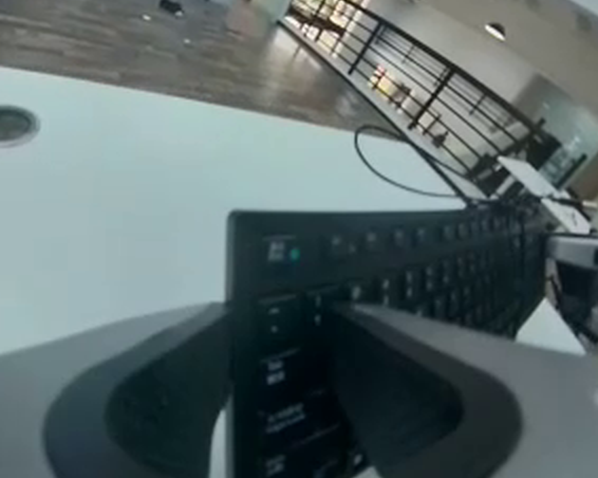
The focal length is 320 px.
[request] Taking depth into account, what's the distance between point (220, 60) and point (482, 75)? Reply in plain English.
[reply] I'd say 6.71 m.
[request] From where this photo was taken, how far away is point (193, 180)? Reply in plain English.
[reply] Looks like 0.32 m.
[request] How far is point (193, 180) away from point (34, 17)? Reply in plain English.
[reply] Roughly 2.50 m in a straight line.
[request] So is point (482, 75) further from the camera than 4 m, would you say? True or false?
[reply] true
